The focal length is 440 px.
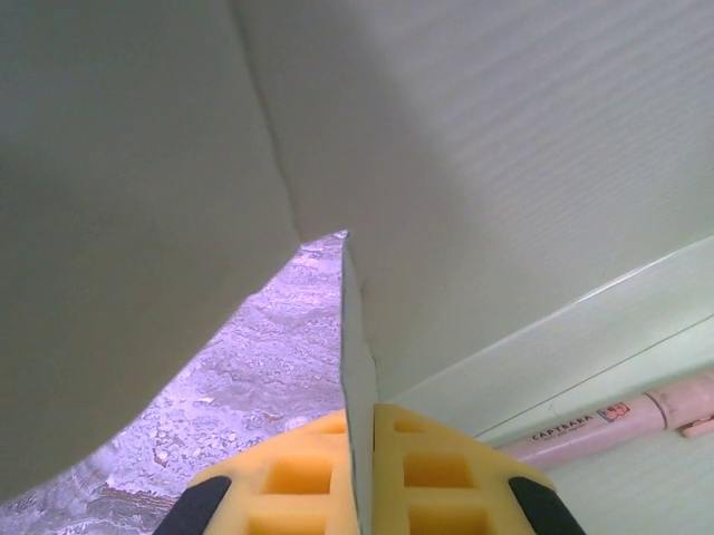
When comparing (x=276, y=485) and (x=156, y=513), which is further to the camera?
(x=156, y=513)

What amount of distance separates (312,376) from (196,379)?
0.210 feet

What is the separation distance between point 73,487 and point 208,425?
6.2 cm

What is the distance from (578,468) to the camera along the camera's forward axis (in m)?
0.14

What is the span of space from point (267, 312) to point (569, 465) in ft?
0.55

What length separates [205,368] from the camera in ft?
0.74

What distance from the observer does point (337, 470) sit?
0.07 m

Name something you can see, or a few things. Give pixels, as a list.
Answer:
- paper box (501,167)

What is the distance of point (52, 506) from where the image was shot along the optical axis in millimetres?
184

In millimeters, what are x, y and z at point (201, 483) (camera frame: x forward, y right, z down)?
(62, -23, 31)

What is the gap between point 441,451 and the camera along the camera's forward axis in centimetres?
7.0

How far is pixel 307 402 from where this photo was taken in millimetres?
192

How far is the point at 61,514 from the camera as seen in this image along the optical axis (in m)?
0.18

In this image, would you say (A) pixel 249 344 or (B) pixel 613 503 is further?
(A) pixel 249 344

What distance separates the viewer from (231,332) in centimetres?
24.2

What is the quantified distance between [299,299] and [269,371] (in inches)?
1.99

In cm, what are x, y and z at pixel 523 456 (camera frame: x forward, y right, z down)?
(14.3, 5.3, 6.2)

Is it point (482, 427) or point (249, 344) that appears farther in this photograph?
point (249, 344)
